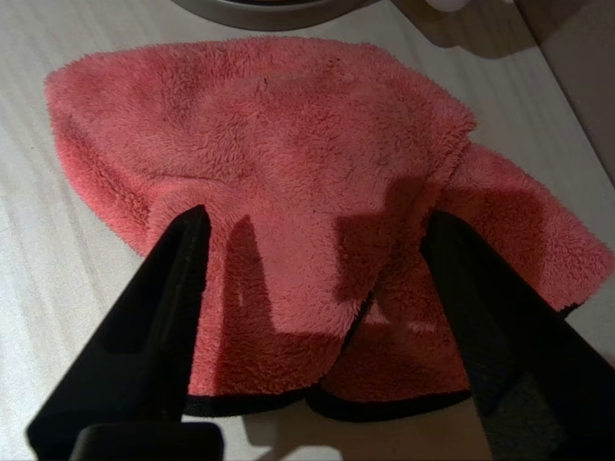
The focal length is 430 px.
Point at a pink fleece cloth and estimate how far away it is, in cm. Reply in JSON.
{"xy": [287, 131], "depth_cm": 12.8}
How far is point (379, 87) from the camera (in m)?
0.127
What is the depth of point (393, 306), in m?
0.153
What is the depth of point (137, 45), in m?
0.184
